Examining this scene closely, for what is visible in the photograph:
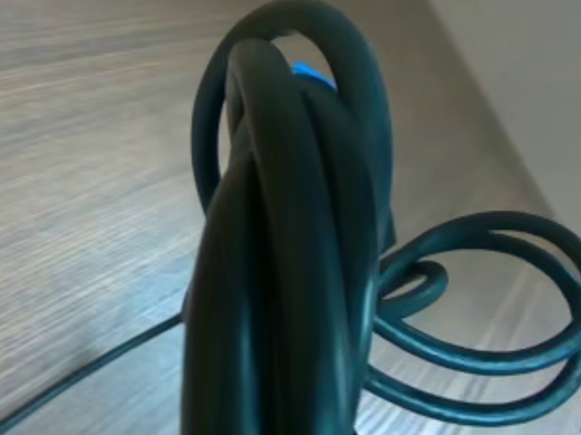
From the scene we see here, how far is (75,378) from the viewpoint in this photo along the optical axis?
0.33m

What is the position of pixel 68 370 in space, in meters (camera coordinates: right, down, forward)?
(-0.119, 0.082, 0.332)

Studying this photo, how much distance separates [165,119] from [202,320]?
0.40 meters

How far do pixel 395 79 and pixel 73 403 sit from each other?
1.710ft

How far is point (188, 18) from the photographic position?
509 millimetres

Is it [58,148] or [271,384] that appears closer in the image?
[271,384]

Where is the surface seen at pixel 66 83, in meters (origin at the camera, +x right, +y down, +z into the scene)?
(-0.146, -0.088, 0.400)

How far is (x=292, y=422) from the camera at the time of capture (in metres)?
0.06

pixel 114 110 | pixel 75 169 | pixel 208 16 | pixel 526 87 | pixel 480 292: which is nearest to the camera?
pixel 75 169

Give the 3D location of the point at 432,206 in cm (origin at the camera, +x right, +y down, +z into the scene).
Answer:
(15.0, -1.3, 66.2)

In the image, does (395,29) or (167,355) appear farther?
(395,29)

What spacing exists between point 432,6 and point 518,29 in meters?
0.12

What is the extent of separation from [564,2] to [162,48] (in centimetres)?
56.1

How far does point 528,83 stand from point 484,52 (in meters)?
0.07

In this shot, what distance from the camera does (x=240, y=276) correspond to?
66 millimetres

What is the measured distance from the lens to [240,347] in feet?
0.21

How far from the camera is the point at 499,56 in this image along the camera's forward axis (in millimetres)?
853

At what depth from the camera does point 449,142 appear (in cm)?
74.6

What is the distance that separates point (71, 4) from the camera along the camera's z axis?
0.43 meters

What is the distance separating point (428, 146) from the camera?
0.71 meters

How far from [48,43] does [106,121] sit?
6.3 centimetres

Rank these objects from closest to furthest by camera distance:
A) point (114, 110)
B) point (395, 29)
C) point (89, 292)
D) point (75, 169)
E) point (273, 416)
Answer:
point (273, 416) → point (89, 292) → point (75, 169) → point (114, 110) → point (395, 29)
